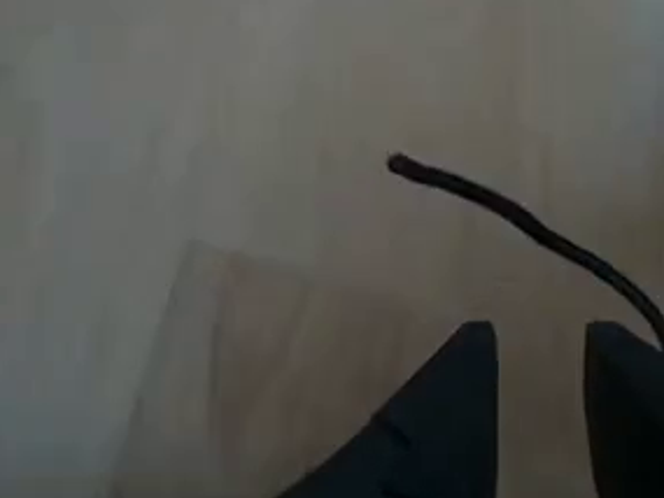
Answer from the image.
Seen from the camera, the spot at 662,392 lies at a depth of 3.0 inches.
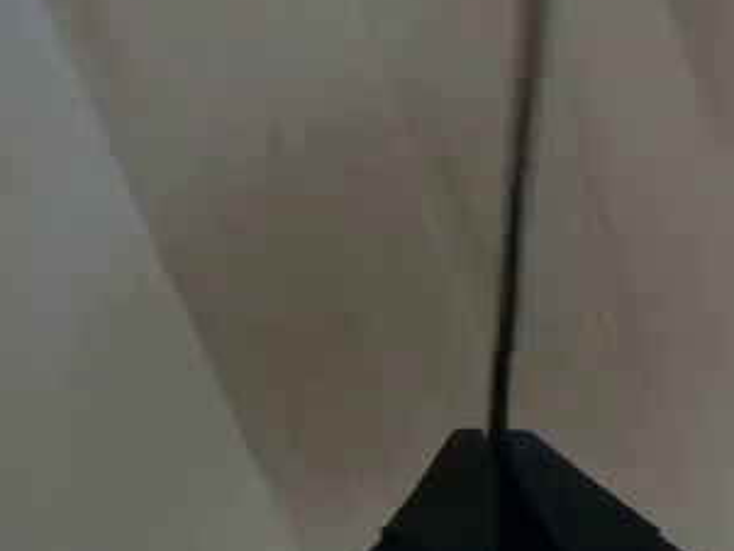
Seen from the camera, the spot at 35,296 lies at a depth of 5.0 inches.
